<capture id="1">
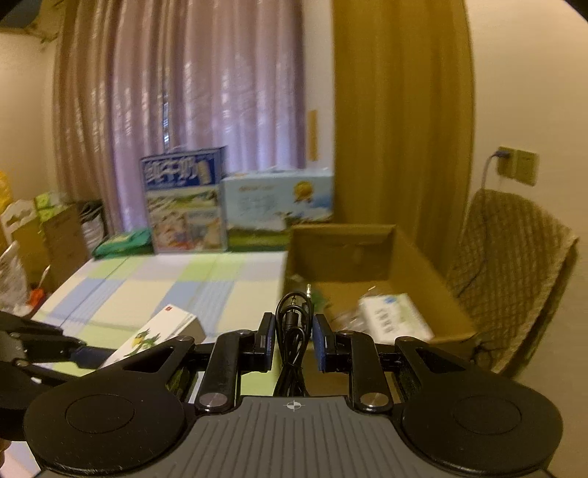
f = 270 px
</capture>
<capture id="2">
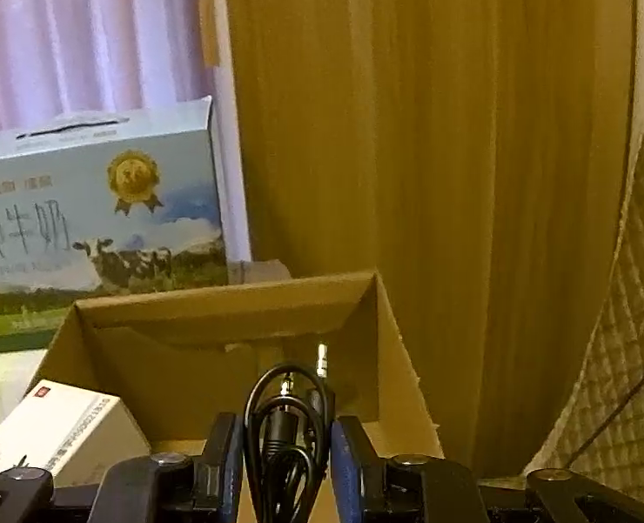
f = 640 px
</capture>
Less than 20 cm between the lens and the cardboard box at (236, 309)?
nope
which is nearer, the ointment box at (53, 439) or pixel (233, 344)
the ointment box at (53, 439)
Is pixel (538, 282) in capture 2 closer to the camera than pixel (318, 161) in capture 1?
yep
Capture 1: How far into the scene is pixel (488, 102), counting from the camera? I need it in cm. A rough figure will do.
62 cm
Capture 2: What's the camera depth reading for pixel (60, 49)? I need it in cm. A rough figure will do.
135 cm
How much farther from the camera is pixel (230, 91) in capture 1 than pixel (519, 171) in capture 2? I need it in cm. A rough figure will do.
58 cm
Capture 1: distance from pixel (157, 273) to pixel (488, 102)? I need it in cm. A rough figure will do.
111 cm
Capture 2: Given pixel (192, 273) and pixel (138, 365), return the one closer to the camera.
pixel (138, 365)
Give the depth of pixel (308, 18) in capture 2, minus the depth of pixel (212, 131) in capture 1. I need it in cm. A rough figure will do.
-81 cm
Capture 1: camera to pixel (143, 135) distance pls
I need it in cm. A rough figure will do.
139 cm
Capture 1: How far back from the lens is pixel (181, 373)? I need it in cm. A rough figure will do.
7 cm
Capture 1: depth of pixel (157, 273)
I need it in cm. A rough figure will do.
63 cm
